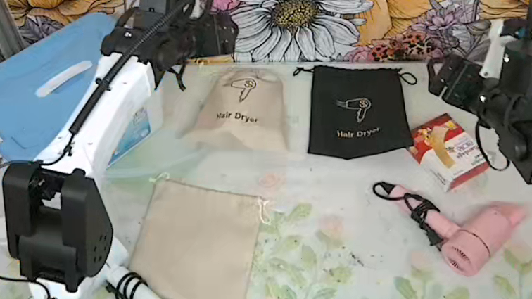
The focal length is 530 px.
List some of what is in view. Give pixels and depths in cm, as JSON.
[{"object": "black hair dryer pouch", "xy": [359, 109], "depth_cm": 115.6}]
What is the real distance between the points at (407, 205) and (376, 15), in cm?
44.0
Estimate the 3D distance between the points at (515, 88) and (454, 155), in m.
0.395
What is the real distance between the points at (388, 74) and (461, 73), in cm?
46.0
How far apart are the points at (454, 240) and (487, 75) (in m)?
0.325
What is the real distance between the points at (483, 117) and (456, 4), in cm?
51.1
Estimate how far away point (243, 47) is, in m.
1.255
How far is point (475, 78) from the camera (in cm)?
76.1
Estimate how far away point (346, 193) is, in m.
1.022
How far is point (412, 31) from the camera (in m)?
1.215
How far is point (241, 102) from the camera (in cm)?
108.6
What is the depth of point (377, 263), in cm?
93.2
